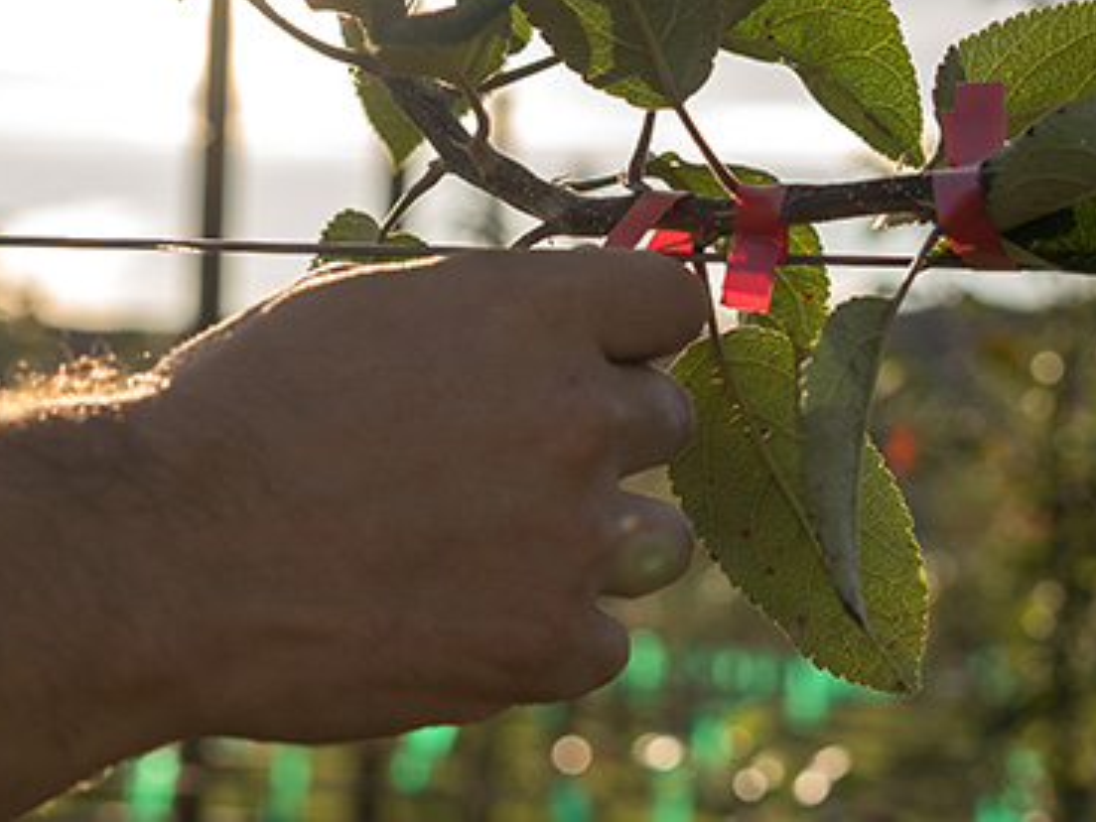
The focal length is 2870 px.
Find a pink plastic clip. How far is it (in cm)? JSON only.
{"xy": [963, 180], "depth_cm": 50.7}
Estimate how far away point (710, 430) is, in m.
0.549
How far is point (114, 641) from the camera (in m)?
0.513
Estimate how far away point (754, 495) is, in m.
0.545
